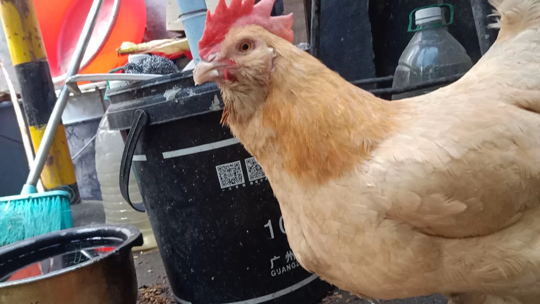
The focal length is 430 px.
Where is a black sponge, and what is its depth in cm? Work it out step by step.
Location: (151, 66)
Endpoints: (124, 69), (175, 64)
Apparent span = sqrt((175 - 124)^2 + (69 - 64)^2) = 51 px
Physical span ≈ 6.8 cm
Depth = focal length * physical span / apparent span = 430 * 6.8 / 51 = 57.3 cm
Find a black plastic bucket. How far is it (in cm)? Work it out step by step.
Location: (205, 198)
Endpoints: (139, 83), (269, 302)
Apparent span = sqrt((269 - 139)^2 + (302 - 83)^2) = 255 px
Physical span ≈ 28.7 cm
Depth = focal length * physical span / apparent span = 430 * 28.7 / 255 = 48.4 cm
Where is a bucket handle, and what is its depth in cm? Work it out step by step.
Location: (129, 157)
Endpoints: (127, 202), (137, 110)
Apparent span = sqrt((137 - 127)^2 + (202 - 110)^2) = 93 px
Physical span ≈ 9.9 cm
Depth = focal length * physical span / apparent span = 430 * 9.9 / 93 = 45.8 cm
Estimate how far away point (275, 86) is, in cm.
34.4
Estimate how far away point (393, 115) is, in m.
0.352
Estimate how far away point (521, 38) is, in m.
0.363
